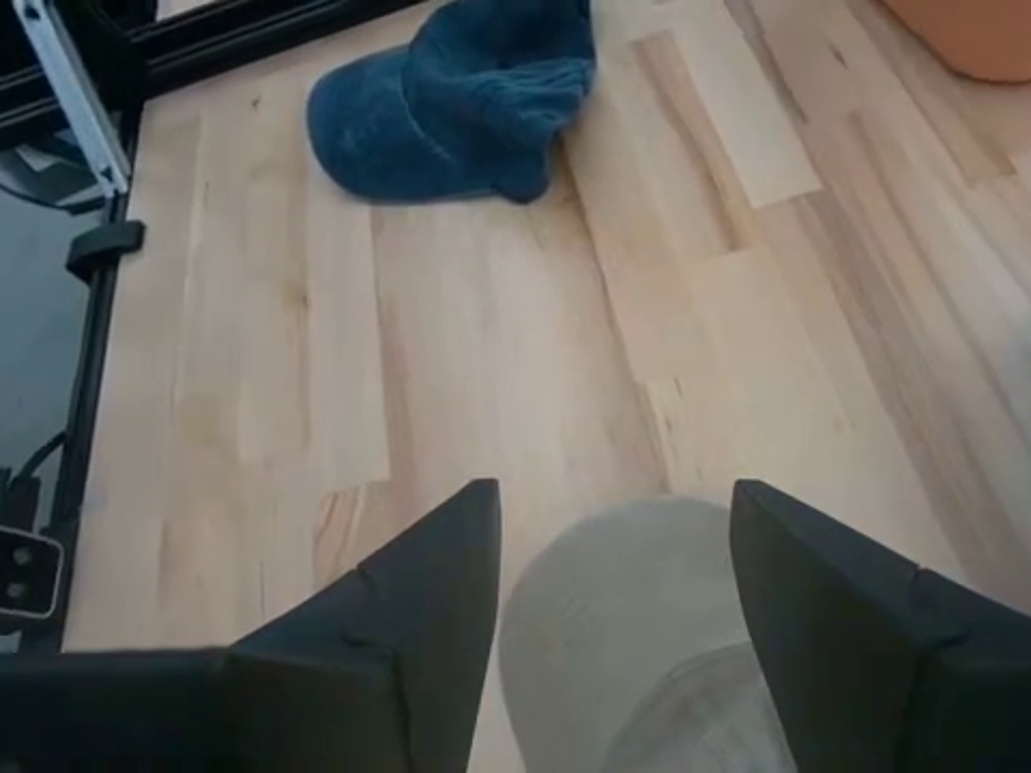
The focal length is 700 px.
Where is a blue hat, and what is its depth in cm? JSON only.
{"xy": [437, 117], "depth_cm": 43.0}
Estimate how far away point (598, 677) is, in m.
0.269
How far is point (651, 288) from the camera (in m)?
0.393
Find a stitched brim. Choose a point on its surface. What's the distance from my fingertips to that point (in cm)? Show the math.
Where the fingertips would meet: at (626, 510), depth: about 10.9 cm
Stitched brim: at (379, 157), depth: about 45.2 cm
Forward = object depth - fingertip depth = 45.2 - 10.9 = 34.3 cm
Right of the fingertips: about -12.7 cm
Down from the fingertips: about -17.1 cm
Straight-line distance = sqrt(forward^2 + right^2 + down^2) = sqrt(34.3^2 + (-12.7)^2 + (-17.1)^2) = 40.4 cm
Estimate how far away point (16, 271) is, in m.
1.807
